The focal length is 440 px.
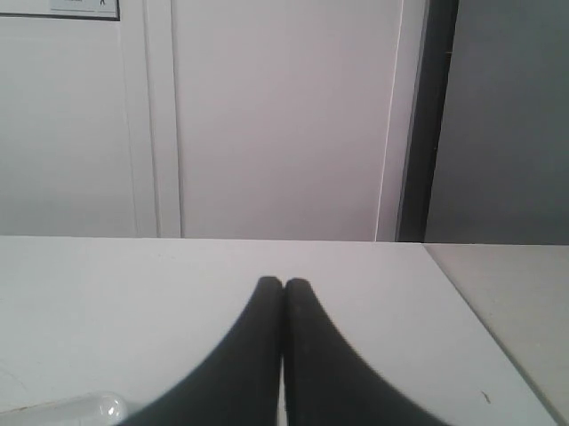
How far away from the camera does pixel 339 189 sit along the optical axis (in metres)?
0.965

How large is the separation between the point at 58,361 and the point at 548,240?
0.971 metres

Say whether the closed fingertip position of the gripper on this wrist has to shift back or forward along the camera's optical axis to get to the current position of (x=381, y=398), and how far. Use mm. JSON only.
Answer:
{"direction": "back", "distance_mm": 54}

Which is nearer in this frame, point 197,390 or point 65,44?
point 197,390

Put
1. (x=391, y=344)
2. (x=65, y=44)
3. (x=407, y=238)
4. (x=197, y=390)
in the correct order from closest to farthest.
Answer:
1. (x=197, y=390)
2. (x=391, y=344)
3. (x=65, y=44)
4. (x=407, y=238)

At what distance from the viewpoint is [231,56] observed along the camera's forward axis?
878 millimetres

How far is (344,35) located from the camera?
2.860 feet

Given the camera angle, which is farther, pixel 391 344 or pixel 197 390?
pixel 391 344

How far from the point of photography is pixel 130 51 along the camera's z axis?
34.21 inches

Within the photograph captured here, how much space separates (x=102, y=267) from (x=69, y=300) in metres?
0.092

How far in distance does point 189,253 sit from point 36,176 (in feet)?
1.477

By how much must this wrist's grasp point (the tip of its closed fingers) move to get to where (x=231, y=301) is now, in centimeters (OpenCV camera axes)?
(-7.0, 11.1, 46.7)

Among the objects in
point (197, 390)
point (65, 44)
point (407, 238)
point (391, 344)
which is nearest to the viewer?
point (197, 390)

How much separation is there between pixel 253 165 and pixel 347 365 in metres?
0.875

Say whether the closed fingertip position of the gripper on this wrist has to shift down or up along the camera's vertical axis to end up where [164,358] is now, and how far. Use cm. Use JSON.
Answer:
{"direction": "down", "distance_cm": 14.6}

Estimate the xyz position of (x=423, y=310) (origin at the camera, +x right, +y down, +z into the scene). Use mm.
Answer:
(184, 153, 581)

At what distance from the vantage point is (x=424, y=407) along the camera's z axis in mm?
423

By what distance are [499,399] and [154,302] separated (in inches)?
16.33

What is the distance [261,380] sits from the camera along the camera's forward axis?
0.230 feet

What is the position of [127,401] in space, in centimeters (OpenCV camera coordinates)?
(-14.8, 19.7, 42.0)

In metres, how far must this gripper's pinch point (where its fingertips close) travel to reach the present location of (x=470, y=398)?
0.401

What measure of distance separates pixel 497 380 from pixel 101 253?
586 millimetres

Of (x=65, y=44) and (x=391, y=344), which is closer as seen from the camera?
(x=391, y=344)

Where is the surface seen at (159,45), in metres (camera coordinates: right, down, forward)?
(-0.244, -0.293, 0.867)

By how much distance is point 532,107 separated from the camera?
900mm

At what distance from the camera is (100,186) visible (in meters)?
0.948

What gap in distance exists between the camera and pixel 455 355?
0.497 metres
